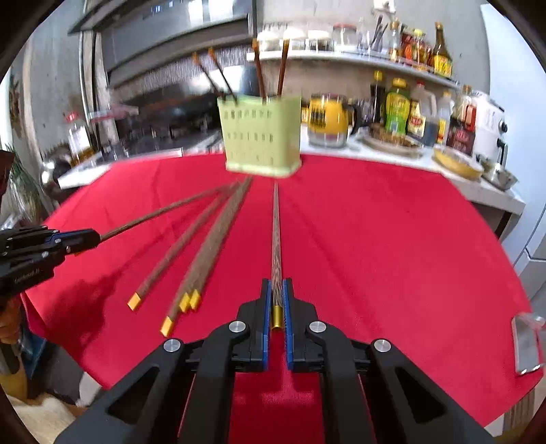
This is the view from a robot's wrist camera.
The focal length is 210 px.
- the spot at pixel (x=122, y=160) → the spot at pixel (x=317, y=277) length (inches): 29.1
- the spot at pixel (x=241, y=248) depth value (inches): 8.6
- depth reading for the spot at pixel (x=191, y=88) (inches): 29.1
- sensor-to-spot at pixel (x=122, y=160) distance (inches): 21.8
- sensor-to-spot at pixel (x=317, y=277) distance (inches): 7.3
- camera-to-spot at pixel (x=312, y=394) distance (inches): 4.2
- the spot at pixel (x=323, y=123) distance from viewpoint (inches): 17.2
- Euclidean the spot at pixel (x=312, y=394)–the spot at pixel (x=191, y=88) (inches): 42.4
